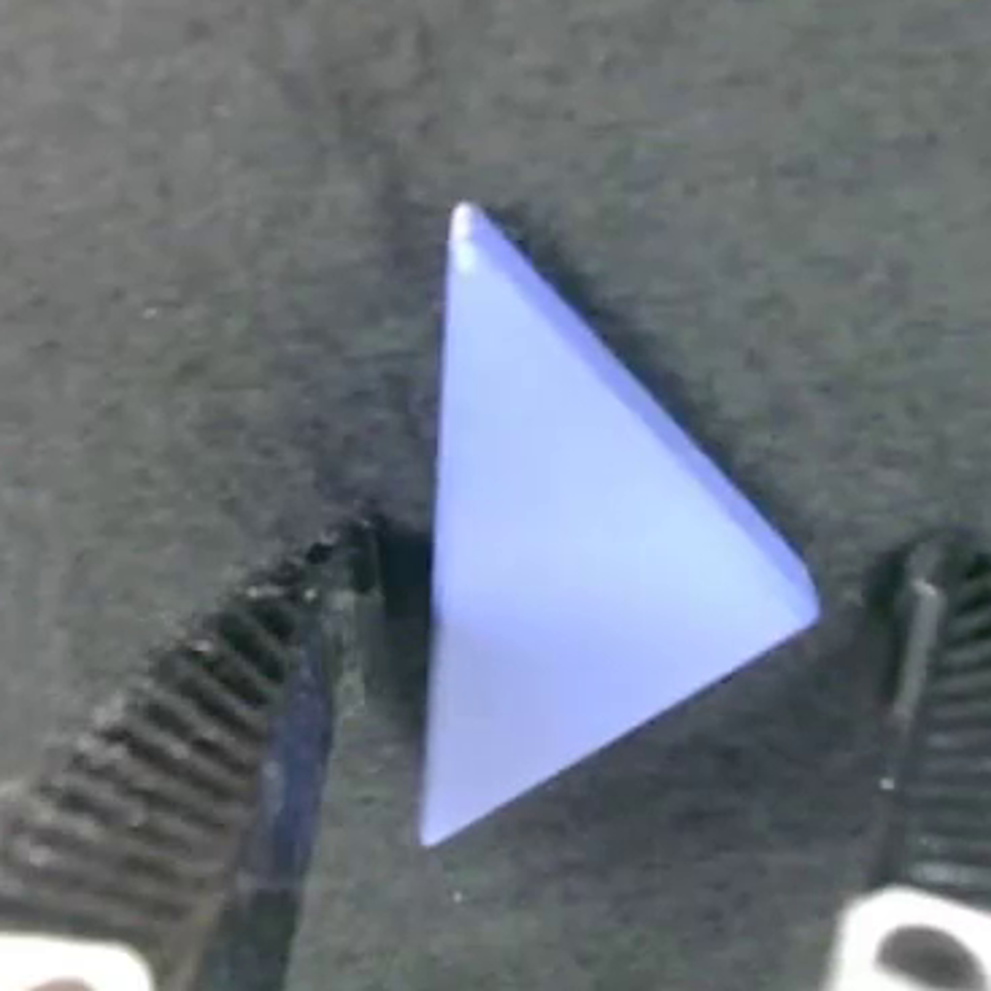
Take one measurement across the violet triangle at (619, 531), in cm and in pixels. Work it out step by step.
Real span ≈ 3.2 cm
Endpoints: (432, 523), (783, 539)
Apparent span = √((783 - 432)² + (539 - 523)²) = 351 px
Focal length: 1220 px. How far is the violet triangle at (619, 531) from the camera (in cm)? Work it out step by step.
Depth = focal length × real span / apparent span = 1220 × 3.2 / 351 = 11.1 cm
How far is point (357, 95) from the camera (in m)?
0.098
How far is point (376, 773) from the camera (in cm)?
13.2
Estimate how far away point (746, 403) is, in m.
0.109
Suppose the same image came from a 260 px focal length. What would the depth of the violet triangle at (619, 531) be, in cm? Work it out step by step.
Depth = focal length × real span / apparent span = 260 × 3.2 / 351 = 2.4 cm
